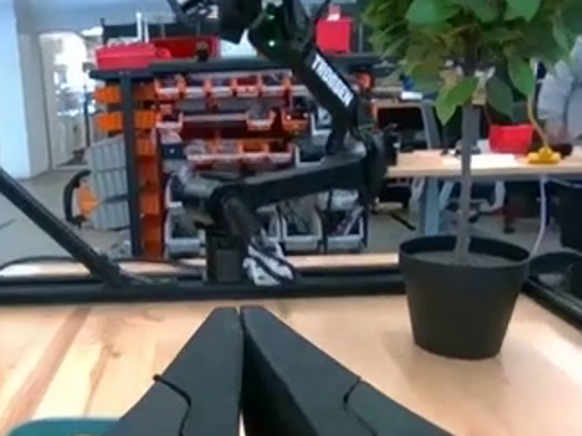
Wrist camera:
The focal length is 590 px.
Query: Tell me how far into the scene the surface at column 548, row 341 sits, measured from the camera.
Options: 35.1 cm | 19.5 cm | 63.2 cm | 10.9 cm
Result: 63.2 cm
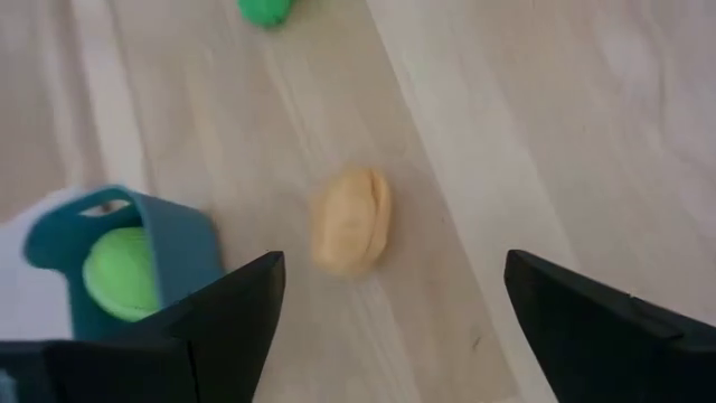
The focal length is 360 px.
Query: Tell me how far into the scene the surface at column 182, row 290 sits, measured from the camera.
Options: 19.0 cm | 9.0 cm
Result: 19.0 cm
